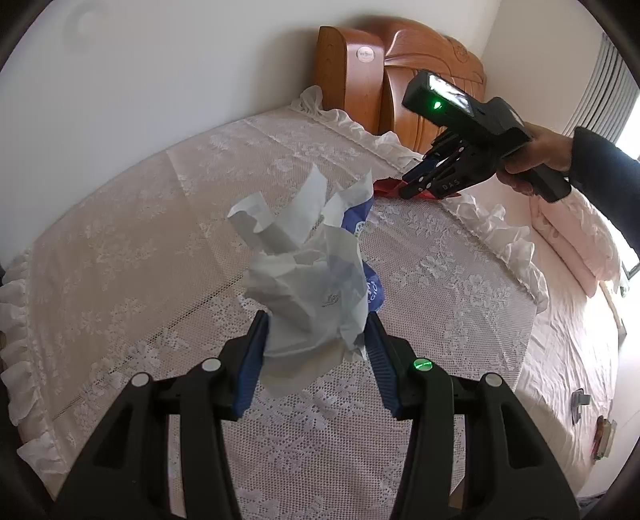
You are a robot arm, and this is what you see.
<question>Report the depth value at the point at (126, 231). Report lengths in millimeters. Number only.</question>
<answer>231</answer>
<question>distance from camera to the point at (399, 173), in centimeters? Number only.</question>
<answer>34</answer>
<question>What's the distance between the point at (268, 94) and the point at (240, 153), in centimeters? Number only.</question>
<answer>18</answer>
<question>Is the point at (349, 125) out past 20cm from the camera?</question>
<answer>yes</answer>
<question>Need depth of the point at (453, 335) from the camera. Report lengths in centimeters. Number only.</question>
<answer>21</answer>
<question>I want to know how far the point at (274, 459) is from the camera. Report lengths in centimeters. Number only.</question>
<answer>14</answer>
